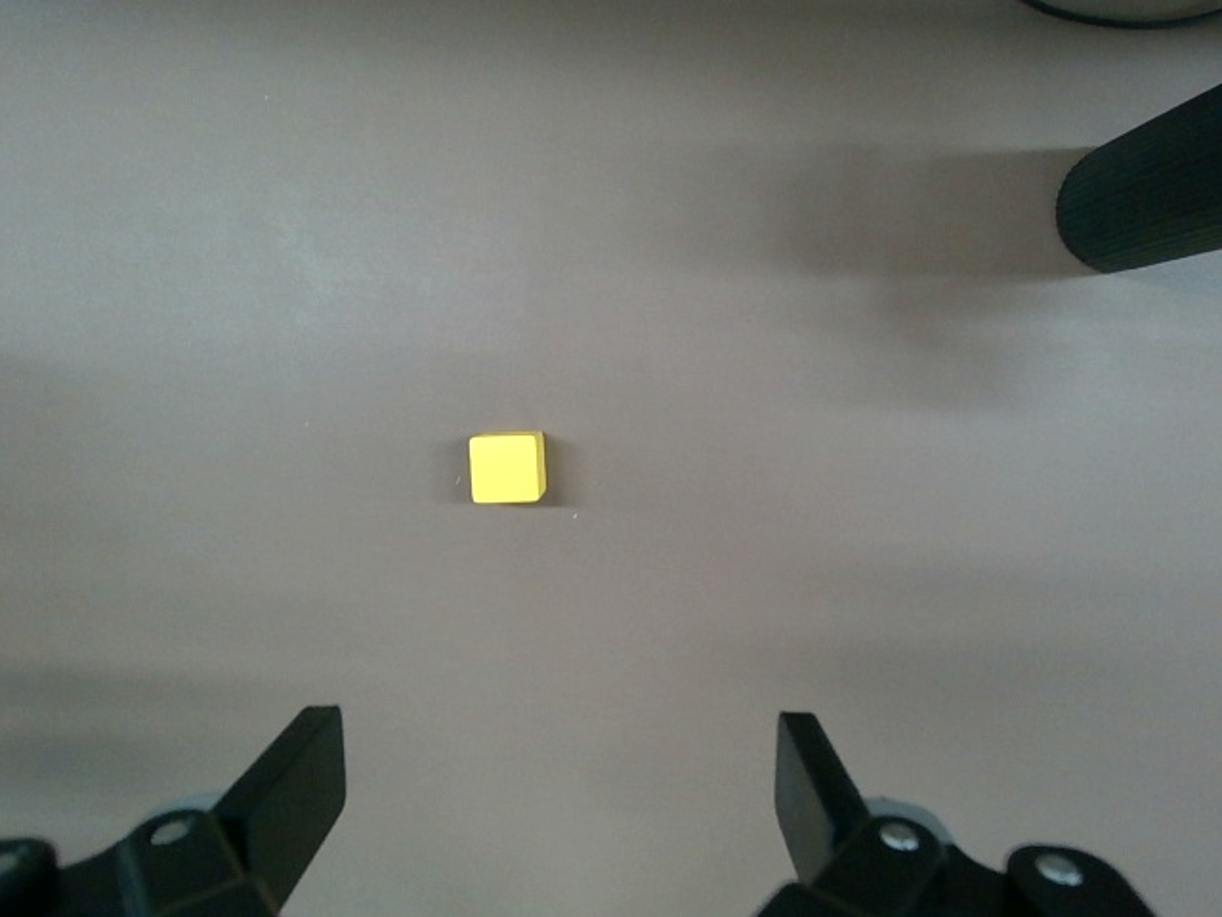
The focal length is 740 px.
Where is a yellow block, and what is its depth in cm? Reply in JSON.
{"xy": [506, 459], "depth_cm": 54.3}
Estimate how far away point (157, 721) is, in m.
0.63
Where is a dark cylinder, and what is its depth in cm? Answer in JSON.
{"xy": [1138, 205], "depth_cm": 45.0}
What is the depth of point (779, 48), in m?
0.56
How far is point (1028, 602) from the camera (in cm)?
59.7
